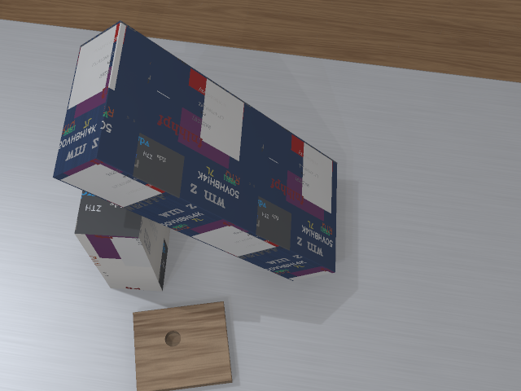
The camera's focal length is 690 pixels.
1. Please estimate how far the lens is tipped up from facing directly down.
25 deg.
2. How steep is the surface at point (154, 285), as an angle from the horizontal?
90 deg.
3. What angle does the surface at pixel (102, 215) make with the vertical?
90 deg.
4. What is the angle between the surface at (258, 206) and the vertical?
41 deg.
